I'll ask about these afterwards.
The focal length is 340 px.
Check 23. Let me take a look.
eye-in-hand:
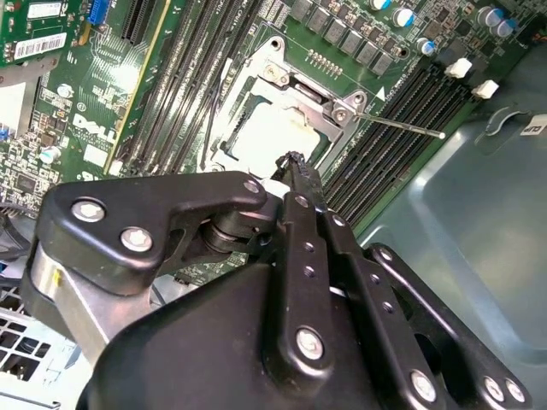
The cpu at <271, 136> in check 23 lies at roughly 20.2 centimetres from the camera.
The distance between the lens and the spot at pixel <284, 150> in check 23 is 20.6 centimetres.
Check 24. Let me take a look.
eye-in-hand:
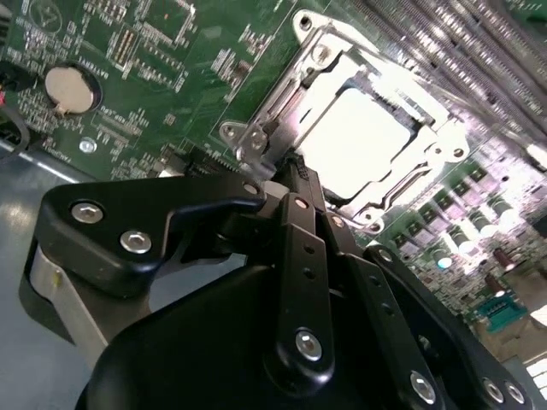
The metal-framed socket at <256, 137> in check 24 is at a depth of 15.5 centimetres.
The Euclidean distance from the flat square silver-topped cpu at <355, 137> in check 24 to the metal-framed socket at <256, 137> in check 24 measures 4.5 centimetres.
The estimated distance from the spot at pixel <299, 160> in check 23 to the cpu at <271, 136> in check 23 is 4.2 centimetres.
